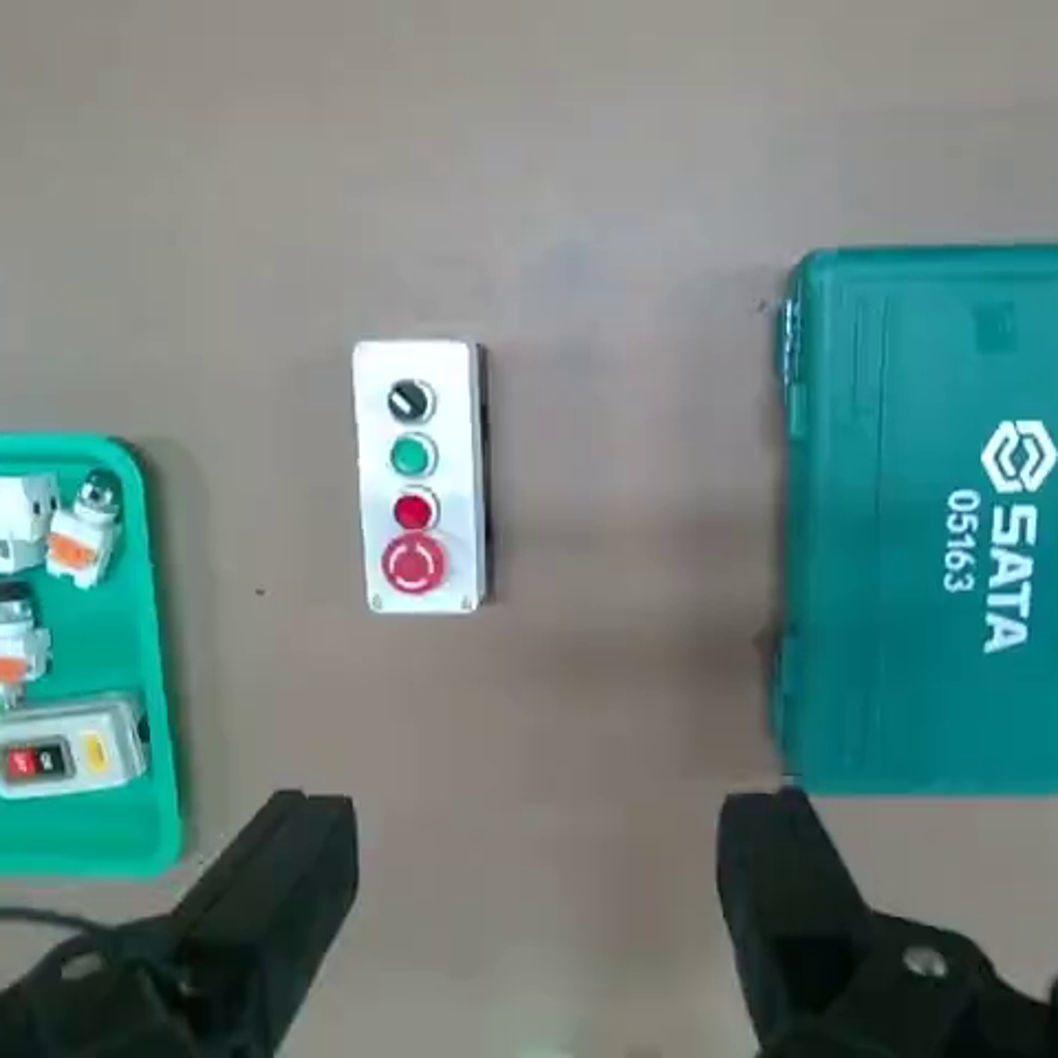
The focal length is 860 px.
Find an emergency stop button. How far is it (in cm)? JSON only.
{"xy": [417, 563], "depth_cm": 52.1}
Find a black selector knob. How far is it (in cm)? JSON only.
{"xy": [411, 402], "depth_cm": 50.8}
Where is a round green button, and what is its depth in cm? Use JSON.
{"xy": [411, 452], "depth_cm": 51.5}
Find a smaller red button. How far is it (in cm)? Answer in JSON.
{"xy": [411, 508], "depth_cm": 52.1}
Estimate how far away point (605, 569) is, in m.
0.60
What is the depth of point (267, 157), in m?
0.56
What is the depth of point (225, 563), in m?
0.62
